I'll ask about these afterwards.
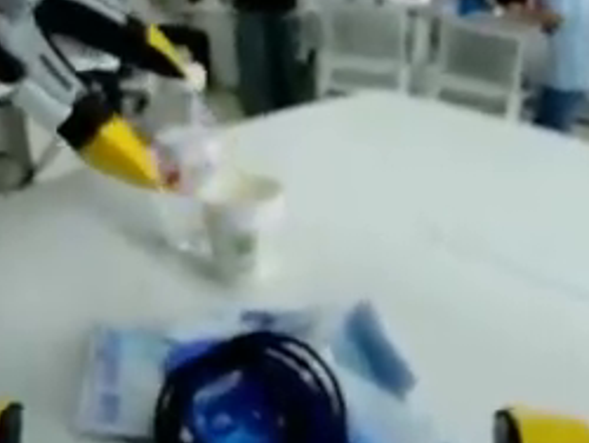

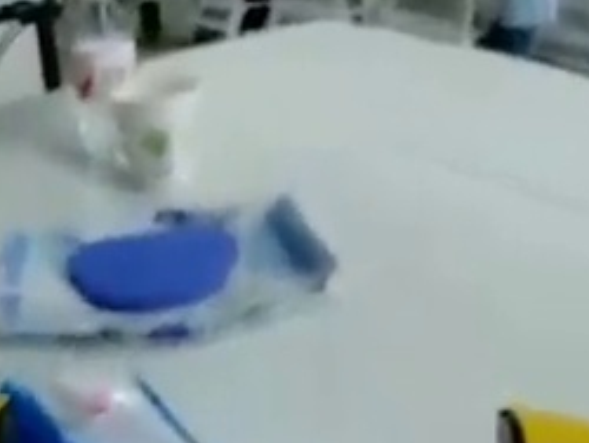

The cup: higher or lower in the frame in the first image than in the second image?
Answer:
lower
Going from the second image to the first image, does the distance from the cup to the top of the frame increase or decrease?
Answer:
increase
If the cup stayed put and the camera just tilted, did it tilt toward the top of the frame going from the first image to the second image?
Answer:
no
